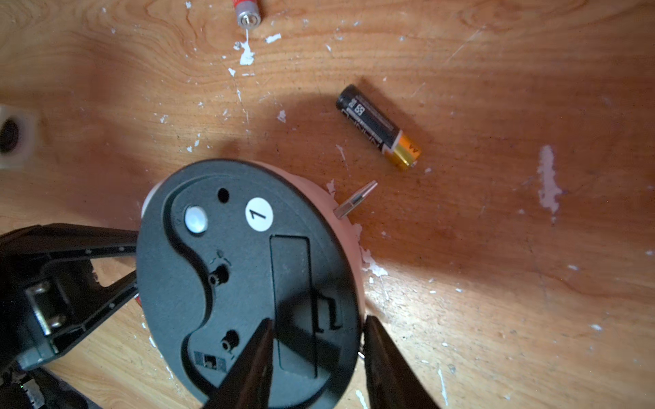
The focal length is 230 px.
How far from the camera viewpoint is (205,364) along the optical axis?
112 mm

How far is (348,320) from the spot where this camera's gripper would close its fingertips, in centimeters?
1.4

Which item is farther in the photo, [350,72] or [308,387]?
[350,72]

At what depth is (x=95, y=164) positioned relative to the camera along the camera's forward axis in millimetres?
210

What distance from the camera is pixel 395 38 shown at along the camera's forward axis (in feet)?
0.38

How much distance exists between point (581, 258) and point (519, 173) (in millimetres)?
44

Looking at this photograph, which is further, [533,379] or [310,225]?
[533,379]

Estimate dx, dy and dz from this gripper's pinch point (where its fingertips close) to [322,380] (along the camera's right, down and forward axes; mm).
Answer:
(0, 20, 0)

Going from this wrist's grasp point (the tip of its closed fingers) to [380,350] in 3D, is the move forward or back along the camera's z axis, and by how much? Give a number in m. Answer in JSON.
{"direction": "back", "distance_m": 0.018}

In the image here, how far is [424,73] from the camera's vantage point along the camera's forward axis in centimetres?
11.5

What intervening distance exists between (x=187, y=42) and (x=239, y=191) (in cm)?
13.3

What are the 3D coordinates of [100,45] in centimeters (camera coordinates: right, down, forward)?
(-18.2, -11.8, 18.9)

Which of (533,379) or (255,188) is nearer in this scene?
(255,188)

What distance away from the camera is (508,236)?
11.1cm

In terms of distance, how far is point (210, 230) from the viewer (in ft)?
0.34

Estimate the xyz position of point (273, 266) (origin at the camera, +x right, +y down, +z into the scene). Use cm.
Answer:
(-2.0, 2.6, 9.5)

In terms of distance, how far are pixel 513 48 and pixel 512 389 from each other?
156 millimetres

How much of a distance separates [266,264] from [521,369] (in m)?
0.14

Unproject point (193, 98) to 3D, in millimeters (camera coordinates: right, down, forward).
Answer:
(-90, -67, 164)

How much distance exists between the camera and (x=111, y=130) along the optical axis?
19.7 cm

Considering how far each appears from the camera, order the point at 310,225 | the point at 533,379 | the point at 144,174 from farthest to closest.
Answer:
1. the point at 144,174
2. the point at 533,379
3. the point at 310,225

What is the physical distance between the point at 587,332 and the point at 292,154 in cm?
16.8

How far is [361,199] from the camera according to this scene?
0.415 feet

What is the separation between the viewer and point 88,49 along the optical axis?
7.66 inches

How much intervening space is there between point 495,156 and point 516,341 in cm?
8.7

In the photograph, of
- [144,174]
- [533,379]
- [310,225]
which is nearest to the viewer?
[310,225]

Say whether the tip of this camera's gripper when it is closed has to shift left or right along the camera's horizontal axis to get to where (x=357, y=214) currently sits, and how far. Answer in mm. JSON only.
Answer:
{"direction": "right", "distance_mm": 21}
